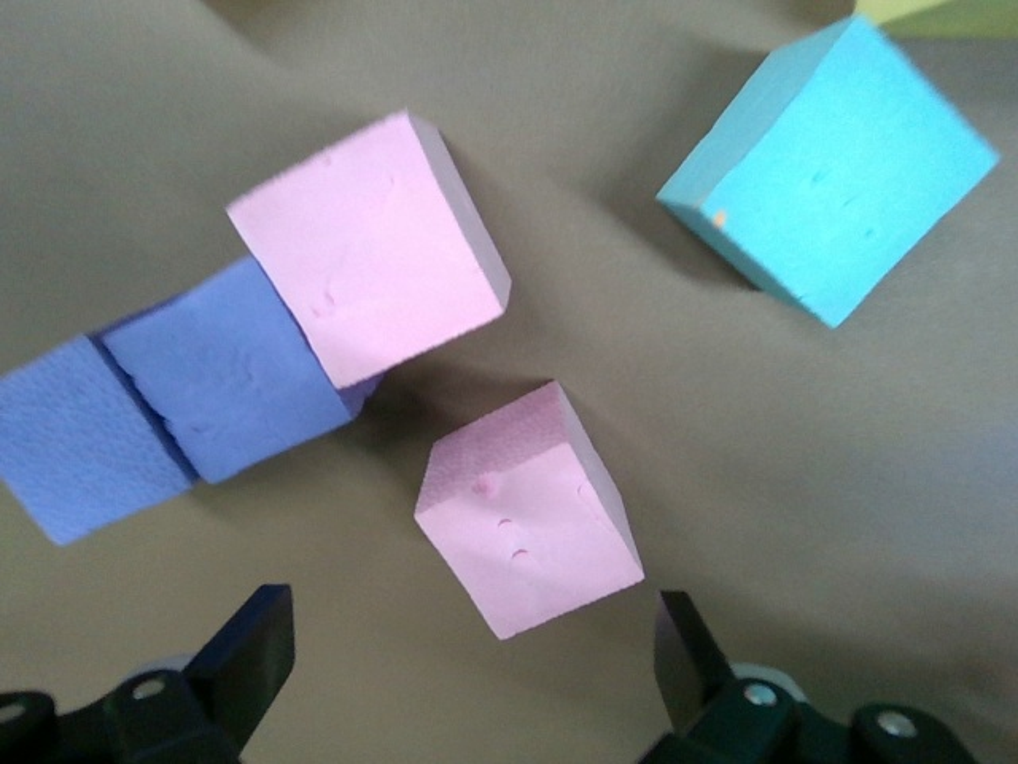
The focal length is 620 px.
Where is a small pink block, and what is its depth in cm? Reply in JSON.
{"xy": [520, 510], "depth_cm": 21.0}
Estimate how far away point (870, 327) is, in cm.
24.5
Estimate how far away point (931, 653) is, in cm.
30.0
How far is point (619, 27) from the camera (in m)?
0.212
